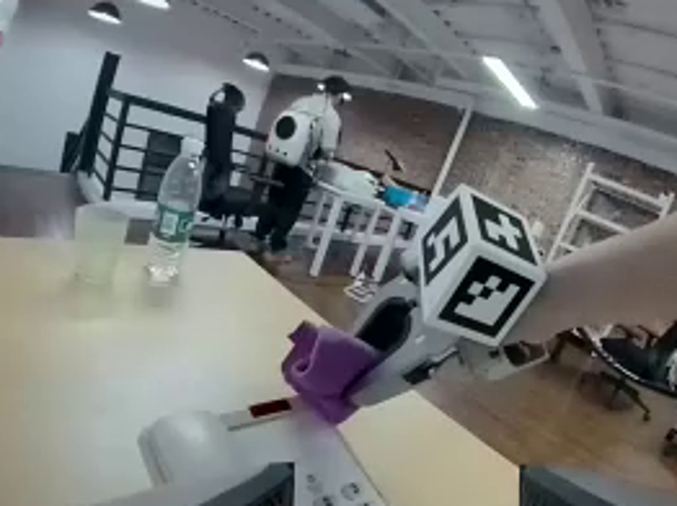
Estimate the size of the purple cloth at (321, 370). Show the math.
True size ≈ 6.0 cm
Endpoints: (288, 354), (353, 385)
Size in the image = √((353 - 288)² + (385 - 354)²) = 72 px
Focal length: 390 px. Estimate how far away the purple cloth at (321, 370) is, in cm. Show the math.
Depth = focal length × true size / size in the image = 390 × 6.0 / 72 = 32.5 cm
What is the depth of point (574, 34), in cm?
293.0
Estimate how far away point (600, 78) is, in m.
3.69
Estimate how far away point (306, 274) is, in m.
3.37
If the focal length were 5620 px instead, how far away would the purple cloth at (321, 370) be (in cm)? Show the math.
Depth = focal length × true size / size in the image = 5620 × 6.0 / 72 = 468.3 cm
